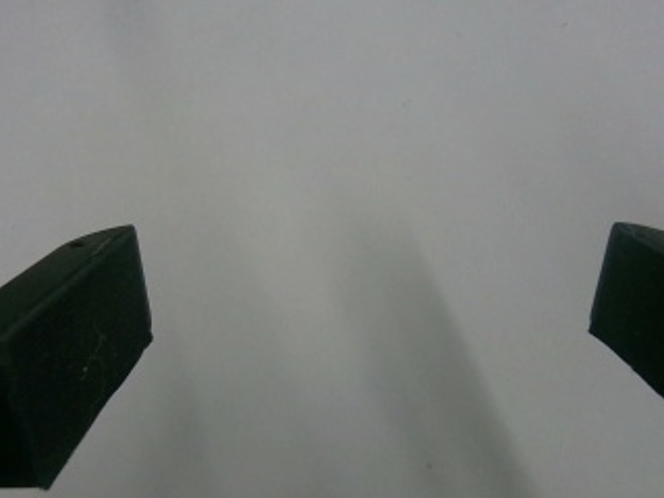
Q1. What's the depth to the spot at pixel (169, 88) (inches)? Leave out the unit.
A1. 7.7

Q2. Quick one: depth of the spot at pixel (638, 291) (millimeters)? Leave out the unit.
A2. 79

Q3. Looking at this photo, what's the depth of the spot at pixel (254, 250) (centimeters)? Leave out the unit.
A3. 17.2

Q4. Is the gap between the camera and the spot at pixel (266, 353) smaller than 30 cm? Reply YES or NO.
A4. YES

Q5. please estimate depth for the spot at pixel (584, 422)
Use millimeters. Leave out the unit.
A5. 149

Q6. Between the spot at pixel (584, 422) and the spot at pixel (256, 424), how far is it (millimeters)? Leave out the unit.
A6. 110

